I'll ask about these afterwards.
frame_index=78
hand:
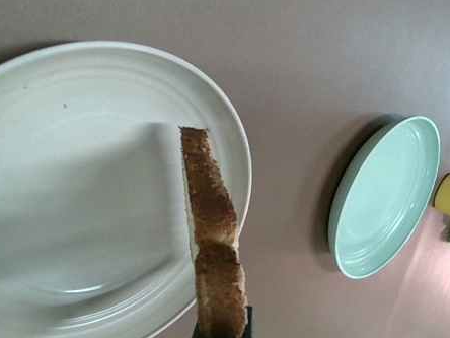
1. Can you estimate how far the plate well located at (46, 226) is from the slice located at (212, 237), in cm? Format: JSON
{"estimate_cm": 11.9}
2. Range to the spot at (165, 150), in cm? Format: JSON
{"estimate_cm": 25.1}
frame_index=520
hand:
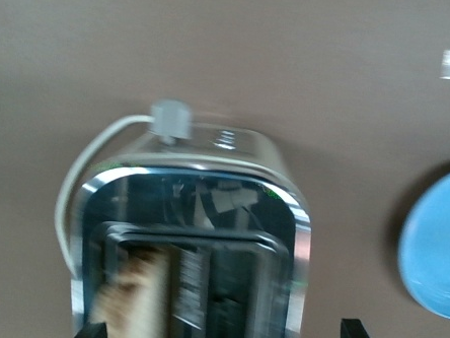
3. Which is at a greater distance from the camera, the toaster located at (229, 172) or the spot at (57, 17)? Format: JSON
{"estimate": "spot at (57, 17)"}
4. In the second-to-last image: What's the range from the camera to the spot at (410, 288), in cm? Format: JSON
{"estimate_cm": 66.3}
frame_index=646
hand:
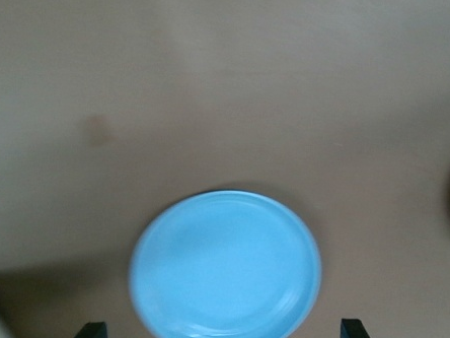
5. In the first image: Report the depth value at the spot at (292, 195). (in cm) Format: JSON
{"estimate_cm": 36.3}
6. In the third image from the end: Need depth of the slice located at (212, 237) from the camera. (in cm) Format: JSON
{"estimate_cm": 14.0}
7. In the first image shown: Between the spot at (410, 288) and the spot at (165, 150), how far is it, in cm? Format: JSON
{"estimate_cm": 59.2}
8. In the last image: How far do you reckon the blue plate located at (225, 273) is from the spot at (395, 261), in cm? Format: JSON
{"estimate_cm": 20.3}
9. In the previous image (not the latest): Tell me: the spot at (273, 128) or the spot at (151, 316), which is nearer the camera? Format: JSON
{"estimate": "spot at (151, 316)"}
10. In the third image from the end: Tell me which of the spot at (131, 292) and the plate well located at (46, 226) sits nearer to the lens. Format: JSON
{"estimate": "plate well located at (46, 226)"}
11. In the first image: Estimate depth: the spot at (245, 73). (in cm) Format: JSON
{"estimate_cm": 28.1}
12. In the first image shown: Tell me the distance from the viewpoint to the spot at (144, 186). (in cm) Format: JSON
{"estimate_cm": 24.4}
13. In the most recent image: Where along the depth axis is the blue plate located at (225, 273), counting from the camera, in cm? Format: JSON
{"estimate_cm": 43.1}
